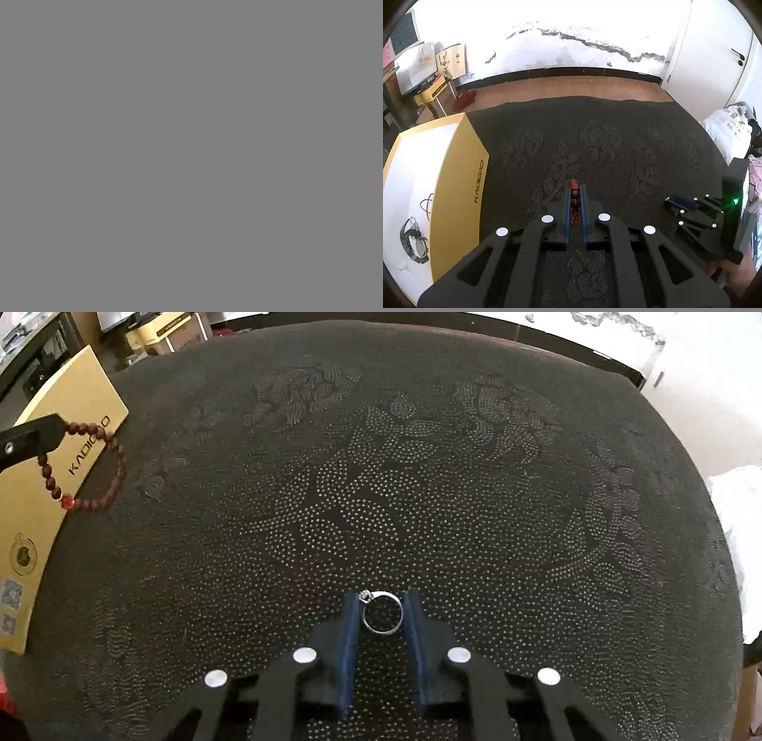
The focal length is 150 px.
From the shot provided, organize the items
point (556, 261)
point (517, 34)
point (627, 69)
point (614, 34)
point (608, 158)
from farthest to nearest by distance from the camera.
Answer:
1. point (627, 69)
2. point (614, 34)
3. point (517, 34)
4. point (608, 158)
5. point (556, 261)

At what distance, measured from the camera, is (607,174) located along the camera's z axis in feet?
0.798

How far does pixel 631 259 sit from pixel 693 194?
29.2 cm

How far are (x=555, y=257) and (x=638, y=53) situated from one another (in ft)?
5.857

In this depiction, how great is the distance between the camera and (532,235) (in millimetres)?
65

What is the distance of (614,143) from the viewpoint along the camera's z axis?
0.931 feet

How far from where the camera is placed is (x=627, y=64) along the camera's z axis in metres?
1.314

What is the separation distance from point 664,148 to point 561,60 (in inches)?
53.07

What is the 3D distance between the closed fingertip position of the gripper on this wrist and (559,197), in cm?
9.4

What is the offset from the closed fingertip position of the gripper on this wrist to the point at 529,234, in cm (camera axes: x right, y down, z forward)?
(-2.2, 0.8, -6.5)

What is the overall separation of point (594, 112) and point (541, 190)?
8.63 inches

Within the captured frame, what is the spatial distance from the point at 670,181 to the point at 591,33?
142.6 centimetres

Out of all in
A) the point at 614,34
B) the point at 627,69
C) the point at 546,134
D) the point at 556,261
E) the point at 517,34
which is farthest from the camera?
the point at 627,69

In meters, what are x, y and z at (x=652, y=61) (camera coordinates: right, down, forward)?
(0.931, -1.090, 1.273)

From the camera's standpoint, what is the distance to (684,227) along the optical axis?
13.3 centimetres

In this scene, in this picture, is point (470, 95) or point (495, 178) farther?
point (470, 95)

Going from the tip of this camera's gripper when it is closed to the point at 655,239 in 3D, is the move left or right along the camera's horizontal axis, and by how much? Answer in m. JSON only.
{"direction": "right", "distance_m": 0.043}

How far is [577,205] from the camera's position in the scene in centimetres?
11.3

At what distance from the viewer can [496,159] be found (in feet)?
0.808

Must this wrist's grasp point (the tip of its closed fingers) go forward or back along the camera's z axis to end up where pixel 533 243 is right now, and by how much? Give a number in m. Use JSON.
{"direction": "back", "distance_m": 0.071}

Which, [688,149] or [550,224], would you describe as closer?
[550,224]

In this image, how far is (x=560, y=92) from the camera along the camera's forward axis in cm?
118.3

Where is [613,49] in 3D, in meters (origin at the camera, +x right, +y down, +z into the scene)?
(0.417, -1.068, 1.176)

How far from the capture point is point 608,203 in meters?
0.214

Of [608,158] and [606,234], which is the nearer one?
[606,234]

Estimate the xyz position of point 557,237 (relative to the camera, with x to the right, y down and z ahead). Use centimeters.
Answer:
(-0.9, 4.5, 6.9)

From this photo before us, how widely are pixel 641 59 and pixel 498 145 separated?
5.629 feet
